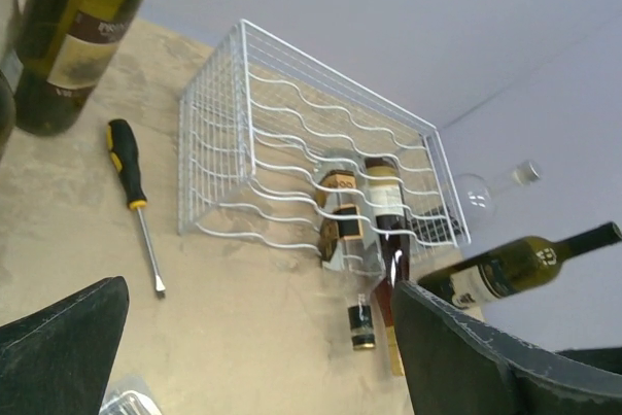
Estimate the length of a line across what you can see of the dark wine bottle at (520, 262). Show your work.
Physical size ≈ 6.9 cm
Endpoints: (513, 241), (530, 288)
Size in pixels = √((530 - 513)² + (288 - 241)²) = 50 px
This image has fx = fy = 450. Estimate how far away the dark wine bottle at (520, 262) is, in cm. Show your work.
Depth = focal length · physical size / size in pixels = 450 · 6.9 / 50 = 62.1 cm
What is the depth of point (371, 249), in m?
0.582
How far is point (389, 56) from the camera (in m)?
0.782
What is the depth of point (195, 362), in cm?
44.9
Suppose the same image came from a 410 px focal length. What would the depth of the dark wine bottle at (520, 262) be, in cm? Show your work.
Depth = focal length · physical size / size in pixels = 410 · 6.9 / 50 = 56.6 cm
